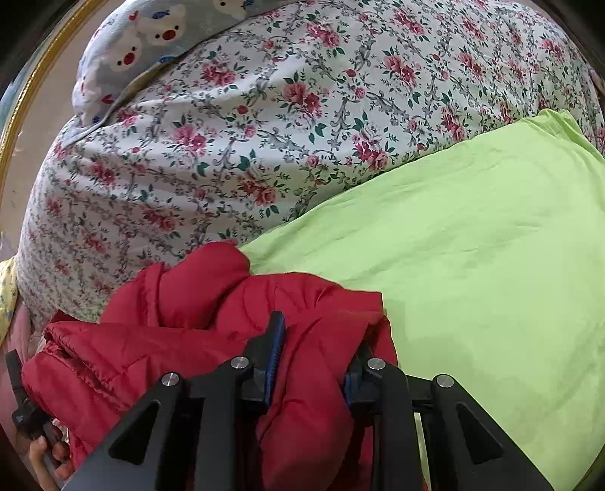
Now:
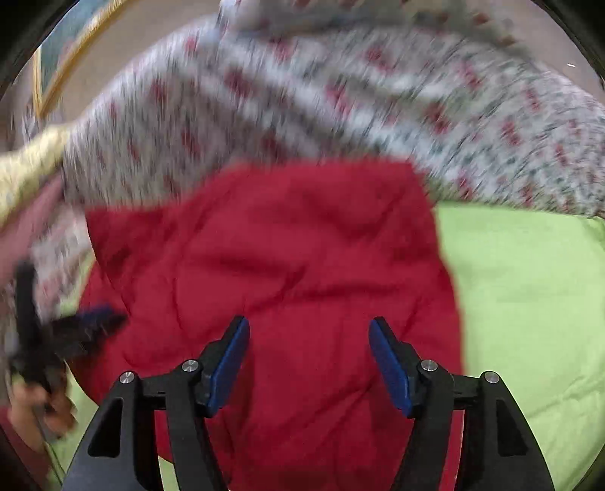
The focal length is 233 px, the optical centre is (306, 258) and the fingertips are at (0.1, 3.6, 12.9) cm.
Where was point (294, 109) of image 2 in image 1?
[153, 173]
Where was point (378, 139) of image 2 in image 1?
[243, 157]
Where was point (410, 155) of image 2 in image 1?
[285, 154]
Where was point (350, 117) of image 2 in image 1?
[206, 151]
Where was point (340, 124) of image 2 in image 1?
[198, 164]
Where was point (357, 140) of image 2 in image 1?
[221, 170]
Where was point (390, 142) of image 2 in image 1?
[257, 153]
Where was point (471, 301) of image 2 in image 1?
[403, 293]
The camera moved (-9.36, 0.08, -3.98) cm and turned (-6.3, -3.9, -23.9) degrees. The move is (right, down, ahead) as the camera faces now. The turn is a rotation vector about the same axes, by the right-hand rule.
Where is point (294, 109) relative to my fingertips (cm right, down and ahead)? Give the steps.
In image 1: (153, 173)
Lens distortion: too large to triangulate
Estimated depth: about 26.3 cm
Right of the camera: about -1.6 cm
Down from the camera: about -19.7 cm
Offset = (right, down, depth) - fingertips = (-1.6, -19.7, 26.3) - (0.1, 3.6, 12.9) = (-1.7, -23.3, 13.4) cm
Would the fingertips close on that exact spot? no
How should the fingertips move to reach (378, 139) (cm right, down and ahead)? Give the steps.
In image 1: (243, 157)
Lens distortion: too large to triangulate
Estimated depth: about 26.8 cm
Right of the camera: about 9.5 cm
Down from the camera: about -15.7 cm
Offset = (right, down, depth) - fingertips = (9.5, -15.7, 26.8) - (0.1, 3.6, 12.9) = (9.4, -19.3, 13.9) cm
Would the fingertips close on that exact spot? no
